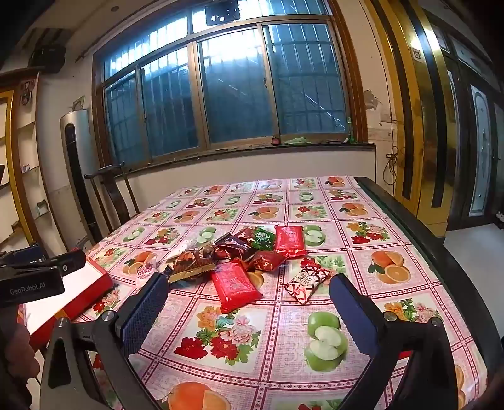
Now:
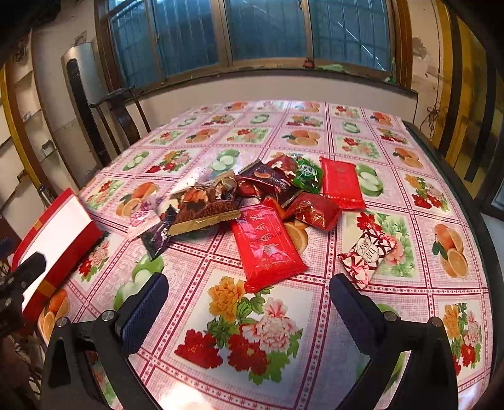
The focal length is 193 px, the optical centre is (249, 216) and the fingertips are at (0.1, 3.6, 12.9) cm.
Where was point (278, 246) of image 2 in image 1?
[241, 284]
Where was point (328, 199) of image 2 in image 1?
[276, 253]
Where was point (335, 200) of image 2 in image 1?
[282, 253]
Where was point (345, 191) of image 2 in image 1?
[291, 245]
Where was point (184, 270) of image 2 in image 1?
[180, 304]
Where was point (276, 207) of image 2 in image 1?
[241, 262]
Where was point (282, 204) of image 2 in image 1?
[245, 260]
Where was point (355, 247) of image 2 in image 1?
[295, 278]
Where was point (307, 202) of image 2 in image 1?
[260, 256]
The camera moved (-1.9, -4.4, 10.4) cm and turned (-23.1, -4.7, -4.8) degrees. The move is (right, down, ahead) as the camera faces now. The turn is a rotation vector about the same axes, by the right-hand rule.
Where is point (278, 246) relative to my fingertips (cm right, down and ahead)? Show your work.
Match in image 1: (241, 284)
Lens distortion: too large to triangulate
Depth by eye ≈ 18.0 cm
Right of the camera = (x - centre x) * depth / focal length = (278 - 249) * 18.0 / 193 = 2.7 cm
Down from the camera = (y - centre y) * depth / focal length = (246 - 216) * 18.0 / 193 = 2.8 cm
Offset = (right, down, depth) - fingertips = (2.7, 2.8, 18.0) - (0.1, 3.6, 12.9) = (2.6, -0.8, 5.1) cm
Between the fingers? no
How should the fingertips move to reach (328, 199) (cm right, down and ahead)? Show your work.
Match in image 1: (276, 253)
Lens distortion: too large to triangulate
Depth by eye ≈ 20.0 cm
Right of the camera ≈ 8.8 cm
Down from the camera ≈ -1.9 cm
Offset = (right, down, depth) - fingertips = (8.8, -1.9, 20.0) - (0.1, 3.6, 12.9) = (8.7, -5.5, 7.1) cm
Between the fingers? no
